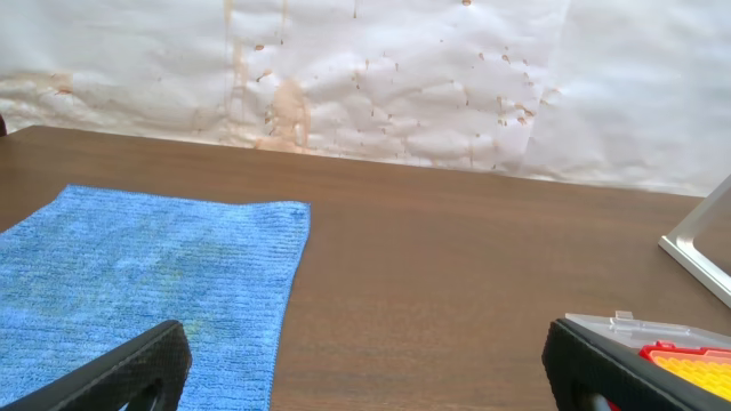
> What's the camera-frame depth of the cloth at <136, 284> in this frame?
Roughly 32.3 cm
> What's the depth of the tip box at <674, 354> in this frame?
Roughly 24.8 cm
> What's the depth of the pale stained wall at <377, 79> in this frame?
Roughly 55.8 cm
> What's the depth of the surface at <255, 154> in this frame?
Roughly 58.4 cm
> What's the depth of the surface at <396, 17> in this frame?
Roughly 52.1 cm
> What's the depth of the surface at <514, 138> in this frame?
Roughly 59.6 cm
